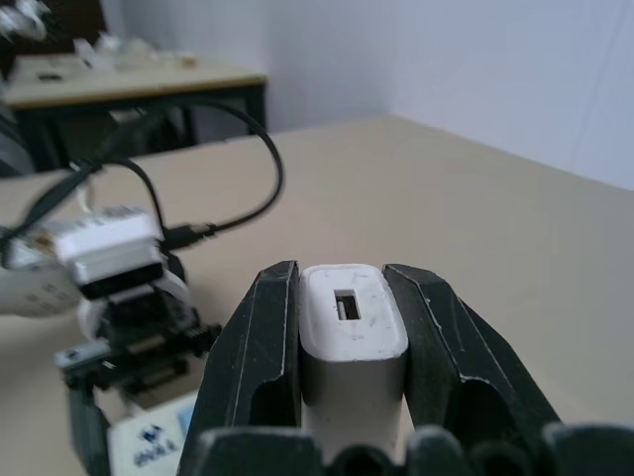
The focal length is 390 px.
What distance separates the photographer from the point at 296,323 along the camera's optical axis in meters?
0.075

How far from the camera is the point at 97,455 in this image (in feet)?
0.635

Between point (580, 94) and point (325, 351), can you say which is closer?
point (325, 351)

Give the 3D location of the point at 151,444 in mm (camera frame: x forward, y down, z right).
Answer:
(203, 109, -84)

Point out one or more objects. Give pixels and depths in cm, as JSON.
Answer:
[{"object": "white charger", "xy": [349, 326], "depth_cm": 8.0}]

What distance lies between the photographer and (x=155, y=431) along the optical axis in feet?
0.685

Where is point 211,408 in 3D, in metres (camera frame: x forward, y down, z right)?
(0.057, 0.025, -0.015)

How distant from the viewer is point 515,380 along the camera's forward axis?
60mm

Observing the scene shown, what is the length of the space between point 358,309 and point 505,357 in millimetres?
31

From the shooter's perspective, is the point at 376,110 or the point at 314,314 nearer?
the point at 314,314

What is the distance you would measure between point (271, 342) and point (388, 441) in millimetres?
44

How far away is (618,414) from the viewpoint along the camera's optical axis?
24.8 cm

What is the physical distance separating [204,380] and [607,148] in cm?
68.6

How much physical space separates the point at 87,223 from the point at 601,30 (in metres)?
0.679

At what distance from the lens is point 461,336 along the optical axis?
65 millimetres

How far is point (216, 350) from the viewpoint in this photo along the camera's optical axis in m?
0.065

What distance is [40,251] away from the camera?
252 mm

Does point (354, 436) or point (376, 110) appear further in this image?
point (376, 110)
